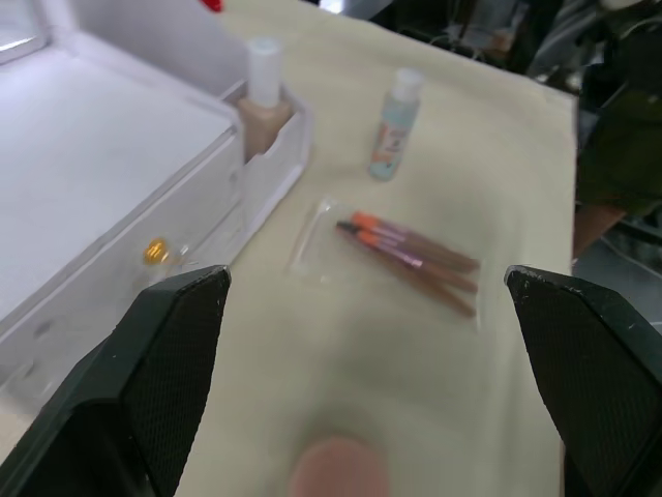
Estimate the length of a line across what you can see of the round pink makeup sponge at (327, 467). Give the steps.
Physical size ≈ 4.9 cm
Endpoints: (296, 467), (385, 467)
Apparent size = 385 - 296 = 89 px
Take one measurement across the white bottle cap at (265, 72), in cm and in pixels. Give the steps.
Physical size ≈ 2.4 cm
Endpoints: (248, 72), (280, 72)
Apparent size = 280 - 248 = 32 px
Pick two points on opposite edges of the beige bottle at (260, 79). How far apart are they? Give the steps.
Physical size ≈ 7.8 cm
Endpoints: (254, 38), (270, 146)
Apparent size = √((270 - 254)² + (146 - 38)²) = 109 px
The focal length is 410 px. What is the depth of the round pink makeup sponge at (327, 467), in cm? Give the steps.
Depth = focal length · physical size / apparent size = 410 · 4.9 / 89 = 22.6 cm
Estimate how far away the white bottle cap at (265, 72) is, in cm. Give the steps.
Depth = focal length · physical size / apparent size = 410 · 2.4 / 32 = 30.8 cm
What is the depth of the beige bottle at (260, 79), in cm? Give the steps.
Depth = focal length · physical size / apparent size = 410 · 7.8 / 109 = 29.3 cm
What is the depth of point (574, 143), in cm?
51.6
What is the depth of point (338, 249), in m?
0.336
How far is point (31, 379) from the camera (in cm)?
15.6
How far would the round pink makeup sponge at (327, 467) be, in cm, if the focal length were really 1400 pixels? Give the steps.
Depth = focal length · physical size / apparent size = 1400 · 4.9 / 89 = 77.1 cm
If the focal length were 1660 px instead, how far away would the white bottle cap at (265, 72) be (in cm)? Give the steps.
Depth = focal length · physical size / apparent size = 1660 · 2.4 / 32 = 124.5 cm
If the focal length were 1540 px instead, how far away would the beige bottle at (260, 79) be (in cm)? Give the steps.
Depth = focal length · physical size / apparent size = 1540 · 7.8 / 109 = 110.2 cm
